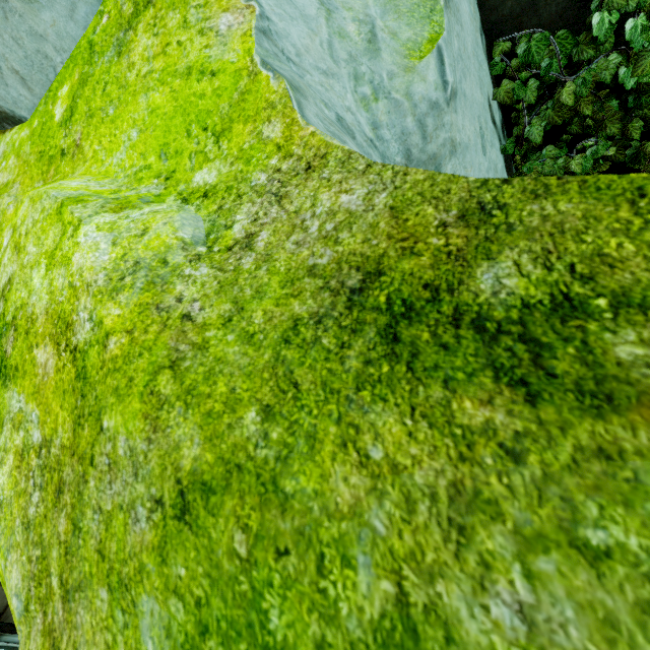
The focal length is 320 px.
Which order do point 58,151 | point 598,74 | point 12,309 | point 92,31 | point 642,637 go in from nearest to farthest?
point 642,637 → point 12,309 → point 58,151 → point 92,31 → point 598,74

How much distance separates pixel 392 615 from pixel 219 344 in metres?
0.55

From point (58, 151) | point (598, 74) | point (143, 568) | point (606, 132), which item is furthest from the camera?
point (606, 132)

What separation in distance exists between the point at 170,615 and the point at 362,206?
0.87 meters

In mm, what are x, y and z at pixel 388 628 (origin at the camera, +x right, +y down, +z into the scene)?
(83, 394, 423)

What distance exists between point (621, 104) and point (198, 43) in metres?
3.18

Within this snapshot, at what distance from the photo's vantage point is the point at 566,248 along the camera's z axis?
0.52m

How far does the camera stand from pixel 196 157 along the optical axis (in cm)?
132

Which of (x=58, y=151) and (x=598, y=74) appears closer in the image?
(x=58, y=151)

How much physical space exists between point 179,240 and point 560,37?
302cm

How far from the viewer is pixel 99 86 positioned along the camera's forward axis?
1920 millimetres

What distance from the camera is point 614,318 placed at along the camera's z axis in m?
0.46

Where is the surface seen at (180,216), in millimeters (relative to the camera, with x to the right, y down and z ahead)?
(-469, -351, 1054)

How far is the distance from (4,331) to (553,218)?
5.76 feet

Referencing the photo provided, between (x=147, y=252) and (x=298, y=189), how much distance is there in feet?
1.60

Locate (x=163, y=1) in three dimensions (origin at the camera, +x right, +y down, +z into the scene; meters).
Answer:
(-0.87, -1.74, 1.75)

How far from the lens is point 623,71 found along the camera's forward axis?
92.0 inches

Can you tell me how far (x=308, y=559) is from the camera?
1.56ft

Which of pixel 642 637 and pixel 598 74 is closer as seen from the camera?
pixel 642 637

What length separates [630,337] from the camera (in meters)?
0.45

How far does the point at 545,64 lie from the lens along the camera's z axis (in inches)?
94.5

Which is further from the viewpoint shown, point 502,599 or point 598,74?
point 598,74

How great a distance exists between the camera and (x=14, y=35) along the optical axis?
220cm
